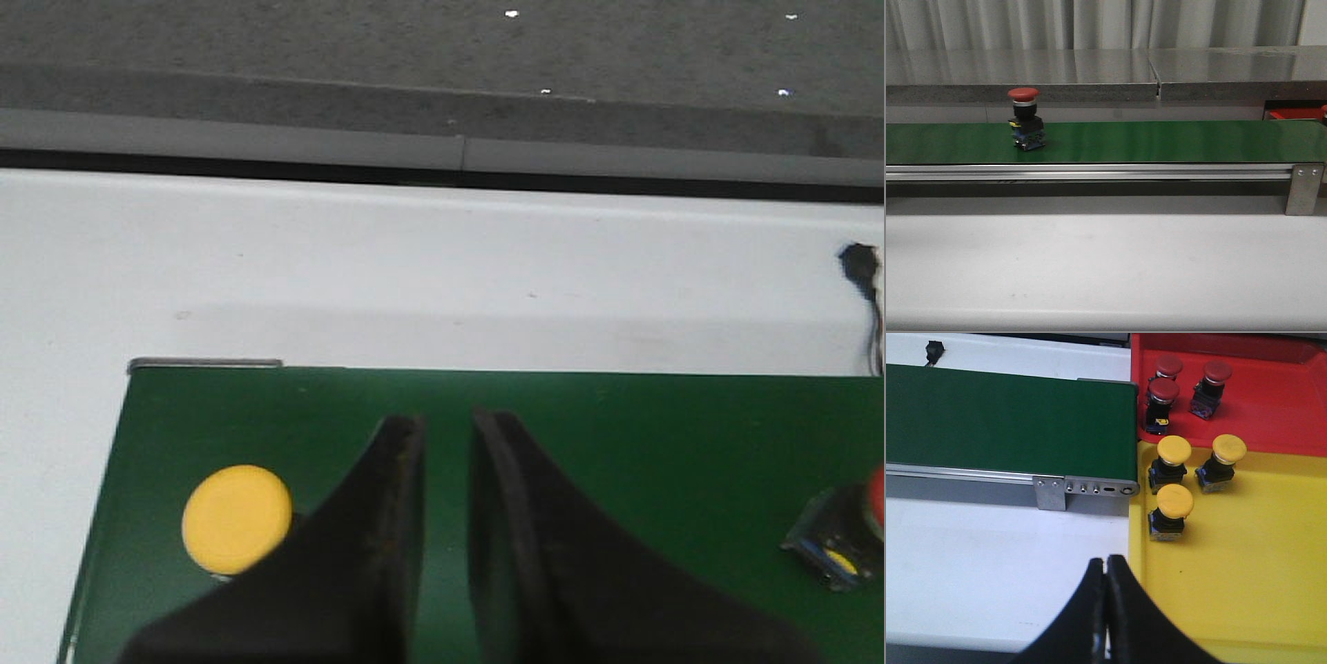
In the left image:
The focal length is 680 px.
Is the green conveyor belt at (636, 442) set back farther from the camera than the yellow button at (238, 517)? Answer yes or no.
Yes

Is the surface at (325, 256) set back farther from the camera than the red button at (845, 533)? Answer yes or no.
Yes

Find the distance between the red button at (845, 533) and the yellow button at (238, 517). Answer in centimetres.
Approximately 26.6 centimetres.

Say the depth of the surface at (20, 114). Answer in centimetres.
About 45.6 centimetres from the camera.

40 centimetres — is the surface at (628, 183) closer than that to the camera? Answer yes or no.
No

